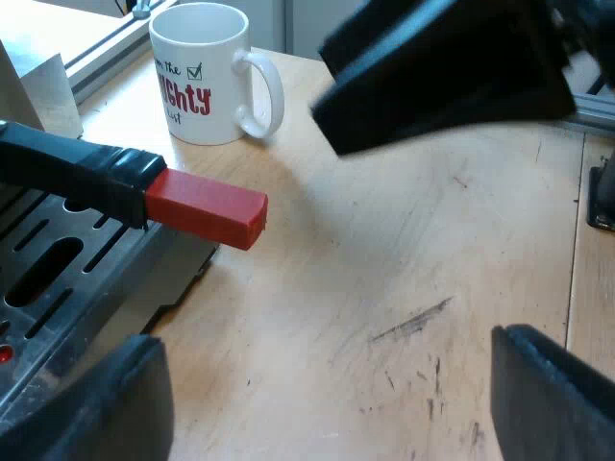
Which one is closer up, the spot at column 421, row 290 or the spot at column 472, row 200?
A. the spot at column 472, row 200 B. the spot at column 421, row 290
B
distance camera the spot at column 453, row 225
A. 45.6 cm B. 84.7 cm
A
The spot at column 24, row 382 closer than 13 cm to the lens?
A. No B. Yes
A
Can you tell if the spot at column 188, row 46 is more than 20 cm away from the camera?
A. Yes B. No
A
Where along the depth axis is the spot at column 3, row 158, counting from the camera?
A. 14.2 cm B. 25.0 cm C. 44.1 cm D. 8.0 cm
B
How far away does the spot at column 211, row 418 sit from the point where this was shot?
A. 33.1 cm B. 65.3 cm
A
how far is it the spot at column 188, row 46 to the spot at column 472, row 200
A. 55.5 cm B. 25.6 cm C. 120.4 cm
B
